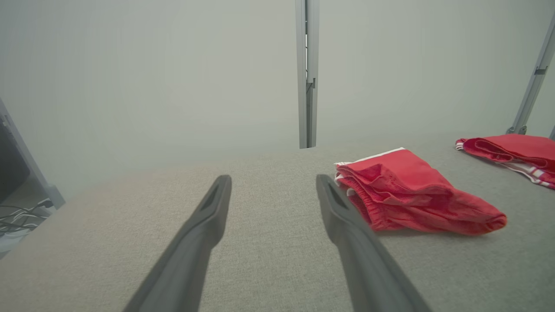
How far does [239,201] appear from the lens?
332 mm

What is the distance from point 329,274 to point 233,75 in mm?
670

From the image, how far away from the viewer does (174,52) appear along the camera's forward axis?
65.0 centimetres

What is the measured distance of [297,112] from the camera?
0.79 meters

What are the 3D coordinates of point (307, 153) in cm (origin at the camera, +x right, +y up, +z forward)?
(6.9, 3.0, 49.2)

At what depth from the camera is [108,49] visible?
61.7 centimetres

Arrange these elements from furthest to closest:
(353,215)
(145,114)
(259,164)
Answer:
1. (145,114)
2. (259,164)
3. (353,215)

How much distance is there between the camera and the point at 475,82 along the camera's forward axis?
0.81m

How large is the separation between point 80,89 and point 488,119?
1576mm

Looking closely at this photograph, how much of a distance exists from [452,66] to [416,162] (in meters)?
0.76

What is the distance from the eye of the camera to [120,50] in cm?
62.4

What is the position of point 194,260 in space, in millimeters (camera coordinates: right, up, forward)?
(-26, -29, 65)

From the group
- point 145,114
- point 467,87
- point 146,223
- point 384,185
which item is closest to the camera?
point 384,185

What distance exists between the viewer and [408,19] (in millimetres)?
695

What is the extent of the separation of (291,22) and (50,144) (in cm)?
91.9

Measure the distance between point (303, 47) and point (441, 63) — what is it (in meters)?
0.53

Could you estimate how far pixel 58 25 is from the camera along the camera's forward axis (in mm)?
568

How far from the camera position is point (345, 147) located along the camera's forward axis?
50.2cm

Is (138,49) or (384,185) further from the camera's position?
(138,49)

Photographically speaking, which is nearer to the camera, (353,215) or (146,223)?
(353,215)

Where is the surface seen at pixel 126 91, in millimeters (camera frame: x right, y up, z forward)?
(-489, 242, 676)

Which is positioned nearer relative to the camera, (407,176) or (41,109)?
(407,176)

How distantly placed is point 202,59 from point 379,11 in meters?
0.60
